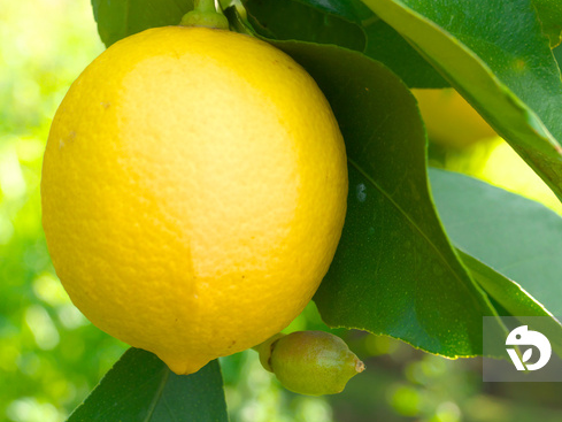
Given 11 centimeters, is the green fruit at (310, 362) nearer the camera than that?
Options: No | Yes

No

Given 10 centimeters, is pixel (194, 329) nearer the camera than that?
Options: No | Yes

No

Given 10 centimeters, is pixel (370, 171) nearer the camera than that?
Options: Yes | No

No

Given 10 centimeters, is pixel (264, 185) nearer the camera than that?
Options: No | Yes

No

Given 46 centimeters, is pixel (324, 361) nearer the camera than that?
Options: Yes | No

Yes

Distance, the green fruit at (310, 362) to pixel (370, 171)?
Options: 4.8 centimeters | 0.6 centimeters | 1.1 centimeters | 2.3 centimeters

4.8 centimeters

